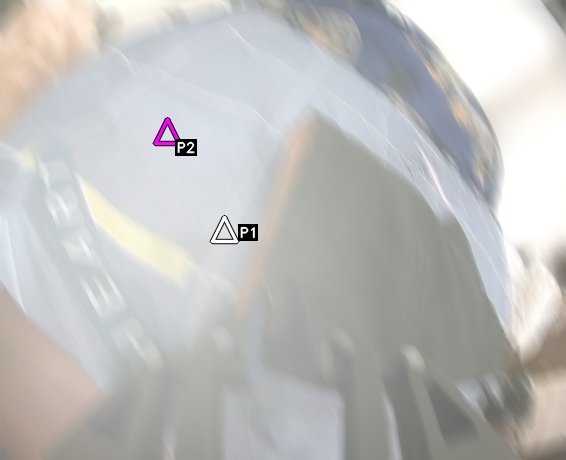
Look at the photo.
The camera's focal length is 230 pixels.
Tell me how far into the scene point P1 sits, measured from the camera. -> 13.0 centimetres
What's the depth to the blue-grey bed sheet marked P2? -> 13.2 centimetres
